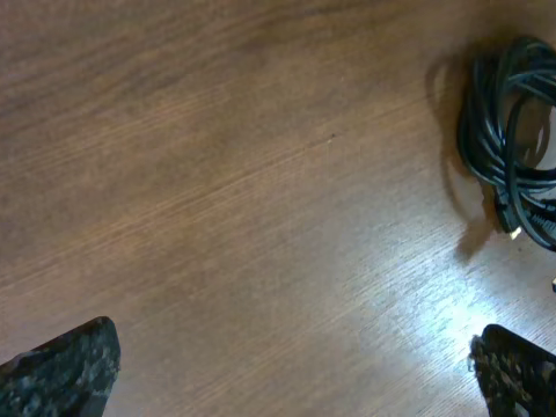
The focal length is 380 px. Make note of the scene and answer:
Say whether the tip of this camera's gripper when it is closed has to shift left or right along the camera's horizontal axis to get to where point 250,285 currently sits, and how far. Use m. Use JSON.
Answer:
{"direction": "left", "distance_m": 0.022}

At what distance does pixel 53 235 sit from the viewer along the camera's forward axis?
0.656 feet

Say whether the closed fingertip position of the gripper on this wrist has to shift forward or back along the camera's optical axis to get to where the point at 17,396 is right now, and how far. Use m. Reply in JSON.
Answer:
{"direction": "back", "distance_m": 0.030}

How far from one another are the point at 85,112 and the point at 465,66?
24.4 cm

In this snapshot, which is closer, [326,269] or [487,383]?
[487,383]

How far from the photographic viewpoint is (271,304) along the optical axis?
226 millimetres

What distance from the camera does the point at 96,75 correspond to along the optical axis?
0.204 m

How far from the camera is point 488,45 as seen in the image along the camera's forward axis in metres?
0.261

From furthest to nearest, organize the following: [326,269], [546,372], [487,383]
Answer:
[326,269], [487,383], [546,372]

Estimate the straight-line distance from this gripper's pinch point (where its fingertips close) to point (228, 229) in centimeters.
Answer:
13.1

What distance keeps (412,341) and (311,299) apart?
0.081 m

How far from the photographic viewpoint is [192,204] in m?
0.216

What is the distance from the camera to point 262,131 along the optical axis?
22.4 cm

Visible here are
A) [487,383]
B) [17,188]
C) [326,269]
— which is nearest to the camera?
[487,383]

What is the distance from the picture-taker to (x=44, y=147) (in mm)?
199

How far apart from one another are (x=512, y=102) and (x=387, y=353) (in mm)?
204

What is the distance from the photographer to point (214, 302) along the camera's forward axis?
0.219 m

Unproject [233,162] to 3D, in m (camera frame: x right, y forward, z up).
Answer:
(-0.025, 0.220, 0.026)

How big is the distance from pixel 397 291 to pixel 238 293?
0.106 metres

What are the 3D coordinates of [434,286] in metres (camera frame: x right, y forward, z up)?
(0.109, 0.253, -0.054)

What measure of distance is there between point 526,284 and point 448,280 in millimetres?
72

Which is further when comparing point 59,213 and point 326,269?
point 326,269

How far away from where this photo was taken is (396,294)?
0.806 feet

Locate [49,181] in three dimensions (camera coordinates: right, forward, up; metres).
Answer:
(-0.116, 0.199, 0.014)

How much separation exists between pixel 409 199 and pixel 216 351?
155 mm

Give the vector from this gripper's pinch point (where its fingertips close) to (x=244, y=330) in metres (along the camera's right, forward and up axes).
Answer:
(-0.025, 0.128, -0.038)
